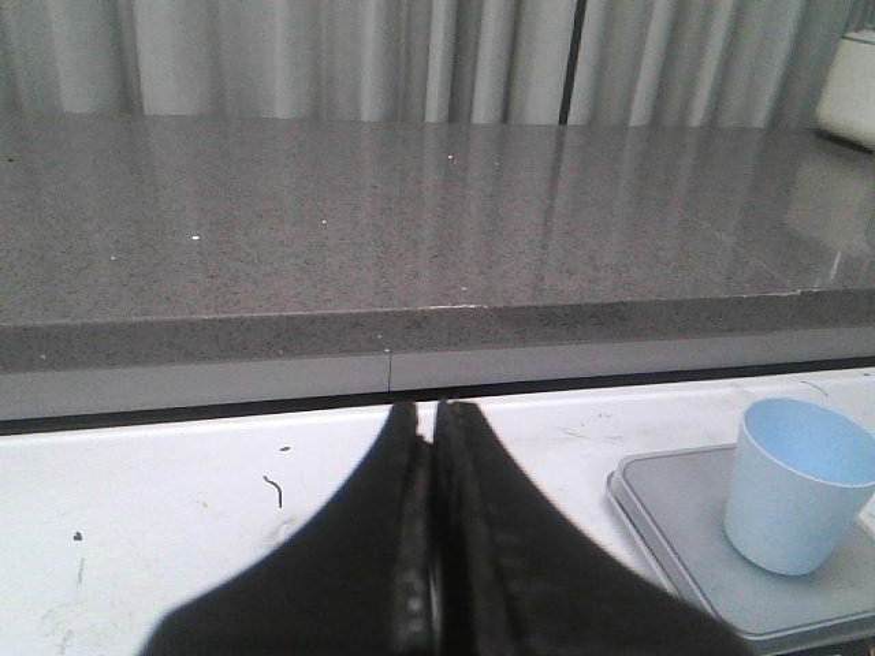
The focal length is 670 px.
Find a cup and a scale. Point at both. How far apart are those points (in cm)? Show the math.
Cup: at (788, 504), depth ≈ 36.8 cm
Scale: at (670, 492), depth ≈ 45.5 cm
Offset across the image ≈ 3.9 cm
Depth offset = 45.5 − 36.8 = 8.7 cm
Straight-line distance = √(offset across the image² + depth offset²) = √(3.9² + 8.7²) = 9.5 cm
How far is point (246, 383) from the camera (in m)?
0.552
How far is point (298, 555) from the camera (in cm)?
7.1
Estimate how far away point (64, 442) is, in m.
0.518
